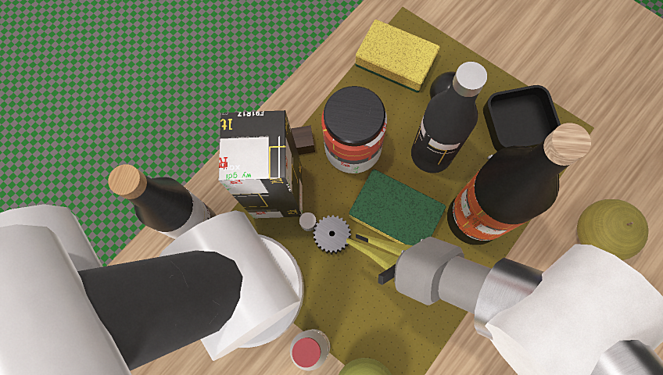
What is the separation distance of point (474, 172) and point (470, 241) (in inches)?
4.11

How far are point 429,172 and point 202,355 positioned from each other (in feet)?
1.293

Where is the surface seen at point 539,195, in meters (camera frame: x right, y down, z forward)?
(0.194, 0.008, 0.456)

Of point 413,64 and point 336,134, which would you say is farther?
point 413,64

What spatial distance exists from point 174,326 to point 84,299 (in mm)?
93

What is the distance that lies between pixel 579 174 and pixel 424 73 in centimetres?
26.0

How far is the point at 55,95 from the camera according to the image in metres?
1.461

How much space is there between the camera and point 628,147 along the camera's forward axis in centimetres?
69.5

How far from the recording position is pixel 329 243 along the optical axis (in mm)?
649

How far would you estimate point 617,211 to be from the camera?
60.0 cm

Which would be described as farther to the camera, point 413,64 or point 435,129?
point 413,64

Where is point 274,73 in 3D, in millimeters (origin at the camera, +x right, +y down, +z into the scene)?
(-169, -340, 1457)

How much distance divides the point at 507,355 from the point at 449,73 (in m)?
0.395

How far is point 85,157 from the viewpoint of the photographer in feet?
4.613

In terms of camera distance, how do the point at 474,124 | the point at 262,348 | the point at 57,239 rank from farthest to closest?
the point at 262,348 > the point at 474,124 > the point at 57,239

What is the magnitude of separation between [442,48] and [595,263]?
45.4 centimetres

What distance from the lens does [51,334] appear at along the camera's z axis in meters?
0.279

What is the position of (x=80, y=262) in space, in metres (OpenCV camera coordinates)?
(-0.194, 0.058, 0.378)

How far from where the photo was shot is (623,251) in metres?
0.597

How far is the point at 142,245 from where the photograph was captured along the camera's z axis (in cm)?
67.9

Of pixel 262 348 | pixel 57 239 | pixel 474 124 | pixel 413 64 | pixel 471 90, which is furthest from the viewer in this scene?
pixel 413 64

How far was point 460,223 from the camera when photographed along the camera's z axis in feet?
2.019

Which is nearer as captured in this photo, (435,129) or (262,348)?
(435,129)
